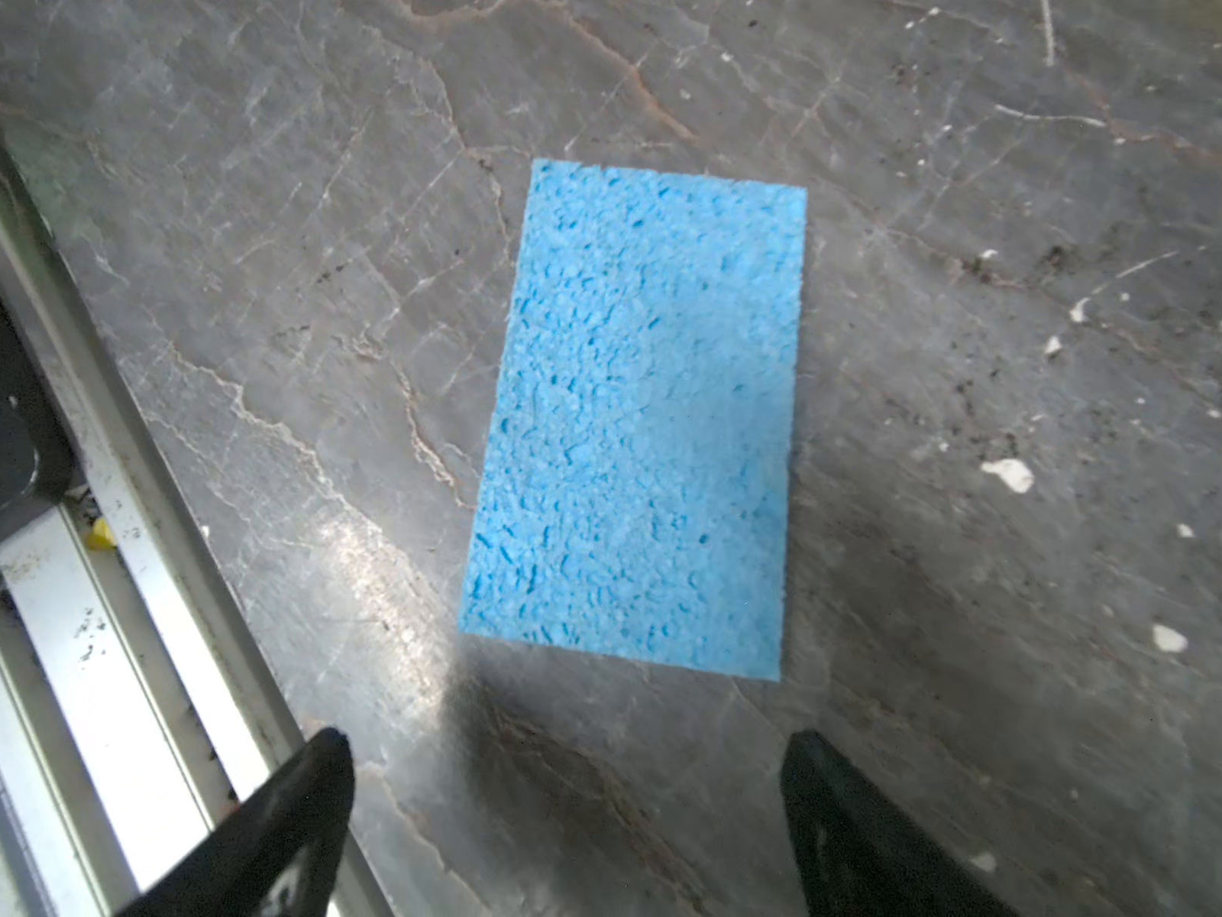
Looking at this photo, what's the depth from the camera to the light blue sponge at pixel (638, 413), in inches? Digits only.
5.1
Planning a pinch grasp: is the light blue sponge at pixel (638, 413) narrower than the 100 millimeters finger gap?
Yes.
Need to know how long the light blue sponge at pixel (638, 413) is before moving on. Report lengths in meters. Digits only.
0.122
